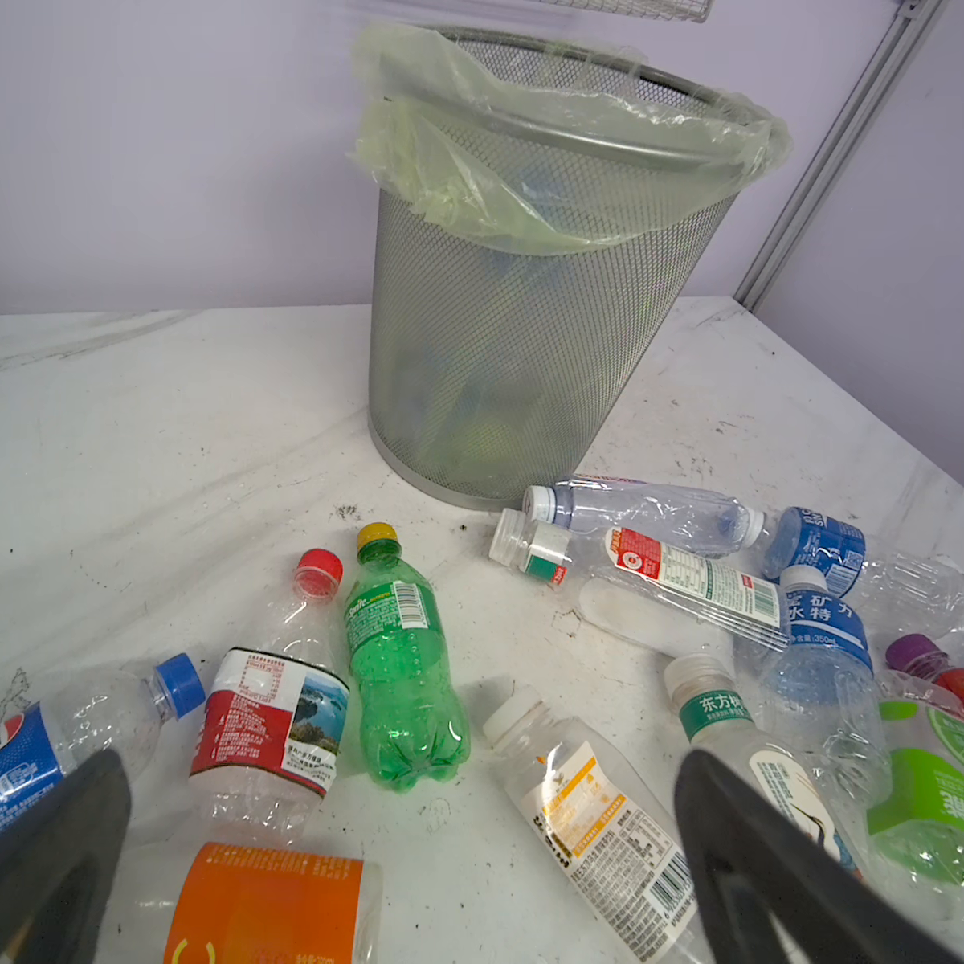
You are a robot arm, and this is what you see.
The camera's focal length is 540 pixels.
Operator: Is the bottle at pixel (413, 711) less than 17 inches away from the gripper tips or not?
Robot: yes
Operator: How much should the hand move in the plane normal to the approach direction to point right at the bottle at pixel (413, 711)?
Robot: right by 0.2 inches / down by 6.1 inches
